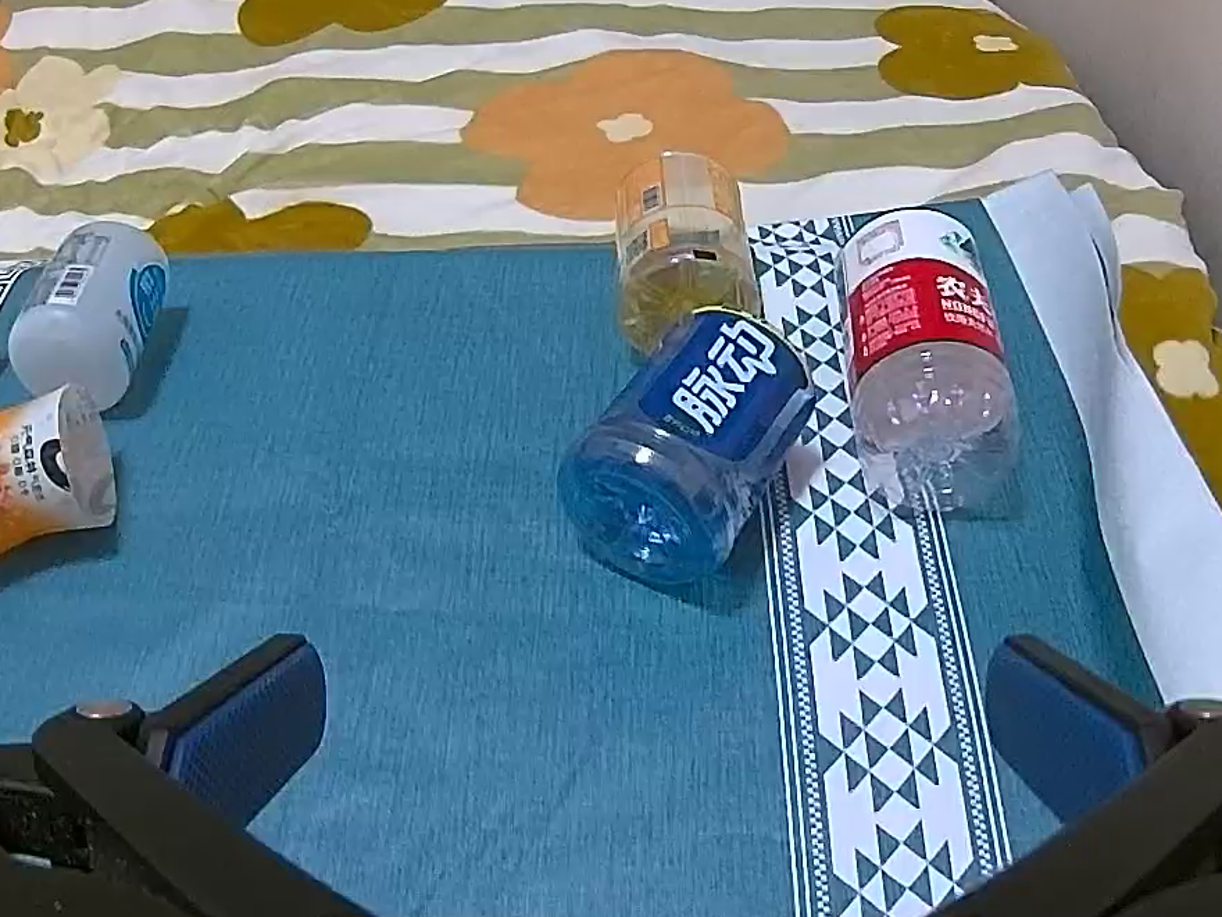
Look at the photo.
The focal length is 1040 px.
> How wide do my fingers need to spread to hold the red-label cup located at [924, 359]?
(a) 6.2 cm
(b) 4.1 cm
a
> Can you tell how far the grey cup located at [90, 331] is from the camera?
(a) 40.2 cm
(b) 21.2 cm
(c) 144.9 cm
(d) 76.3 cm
a
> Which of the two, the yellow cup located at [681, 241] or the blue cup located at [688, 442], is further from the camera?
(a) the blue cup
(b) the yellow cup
b
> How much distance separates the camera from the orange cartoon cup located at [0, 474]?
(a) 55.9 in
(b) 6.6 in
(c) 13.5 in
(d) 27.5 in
c
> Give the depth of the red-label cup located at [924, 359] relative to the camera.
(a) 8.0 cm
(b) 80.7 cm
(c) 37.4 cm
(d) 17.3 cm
c
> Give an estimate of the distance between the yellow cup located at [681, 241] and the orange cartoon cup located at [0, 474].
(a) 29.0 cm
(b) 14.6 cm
a
